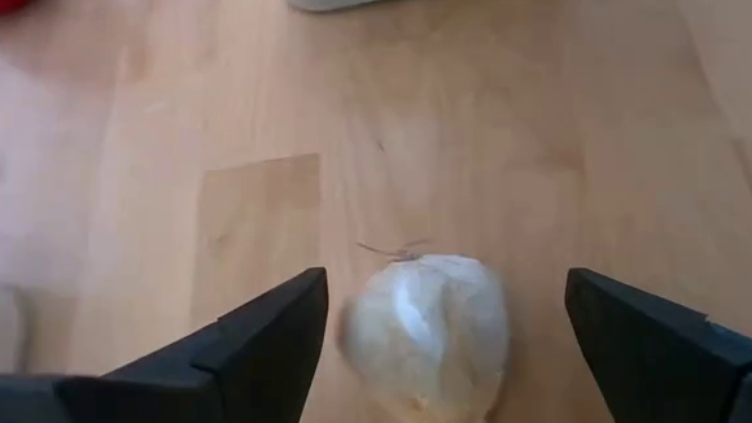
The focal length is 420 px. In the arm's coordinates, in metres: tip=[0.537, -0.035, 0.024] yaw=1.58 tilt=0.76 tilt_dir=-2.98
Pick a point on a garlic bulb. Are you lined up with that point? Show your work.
Garlic bulb: at (425, 322)
Spot straight below the gripper: (449, 294)
Error right in the picture ≈ -0.004 m
Error up in the picture ≈ -0.011 m
Picture right, in the arm's axes = (cos(yaw), sin(yaw)) = (cos(1.58), sin(1.58)) = (-0.009, 1.000)
Picture up, in the arm's axes = (-sin(yaw), cos(yaw)) = (-1.000, -0.009)
Move = error right * picture right + error up * picture up = -0.004 * (-0.009, 1.000) + (-0.011) * (-1.000, -0.009) = (0.011, -0.004) m
Target = tip + move = (0.537, -0.035) + (0.011, -0.004) = (0.548, -0.039) m
Distance to move = sqrt(0.011^2 + (-0.004)^2) = 0.012 m
Lined up (within 0.02 m)? 0.012 < 0.02, so yes
